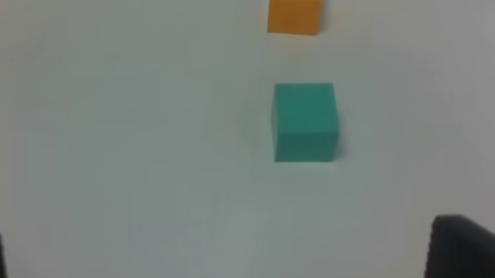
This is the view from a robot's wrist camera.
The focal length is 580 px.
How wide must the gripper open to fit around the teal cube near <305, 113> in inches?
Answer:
Approximately 1.7 inches
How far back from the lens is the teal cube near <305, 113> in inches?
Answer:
Approximately 15.2 inches
